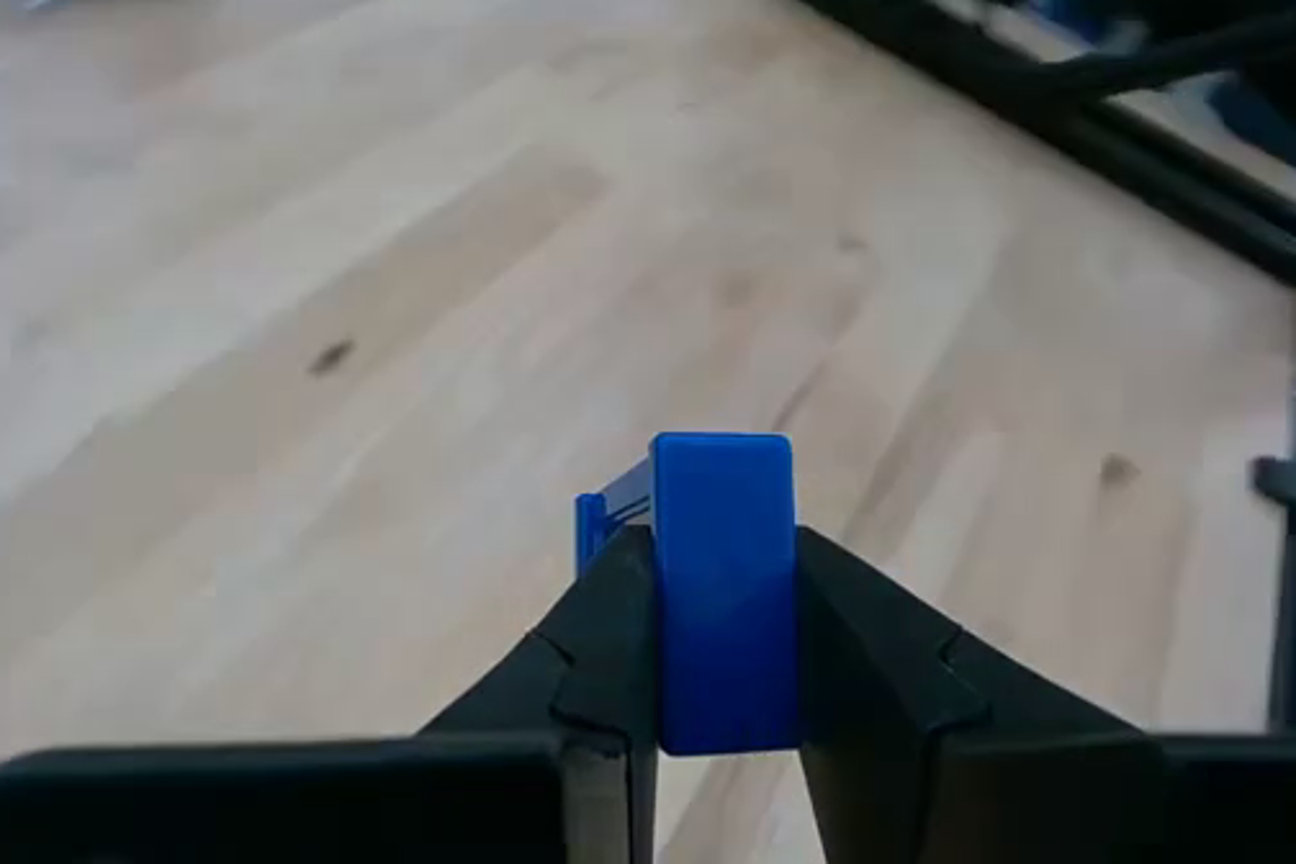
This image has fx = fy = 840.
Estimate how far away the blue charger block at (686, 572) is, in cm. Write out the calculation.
True size ≈ 3.3 cm
Edges: (685, 435), (689, 754)
Apparent size = √((689 − 685)² + (754 − 435)²) = 319 px
Depth = focal length × true size ÷ apparent size = 840 × 3.3 ÷ 319 = 8.7 cm
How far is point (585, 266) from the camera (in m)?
0.40
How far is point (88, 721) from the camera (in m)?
0.24
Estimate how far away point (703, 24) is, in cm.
56.3
